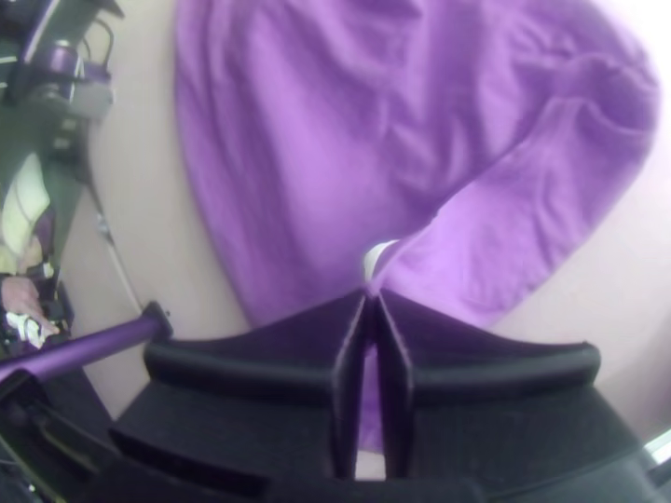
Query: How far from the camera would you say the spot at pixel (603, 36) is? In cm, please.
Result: ~12.7 centimetres
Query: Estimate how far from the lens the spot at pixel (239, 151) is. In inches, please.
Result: ~9.1 inches
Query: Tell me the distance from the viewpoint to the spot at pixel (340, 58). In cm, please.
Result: ~19.0 centimetres
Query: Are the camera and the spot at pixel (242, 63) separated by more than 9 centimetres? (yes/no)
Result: Yes
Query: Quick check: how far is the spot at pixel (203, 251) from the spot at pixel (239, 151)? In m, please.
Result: ~0.108 metres
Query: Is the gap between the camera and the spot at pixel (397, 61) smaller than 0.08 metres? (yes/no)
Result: No
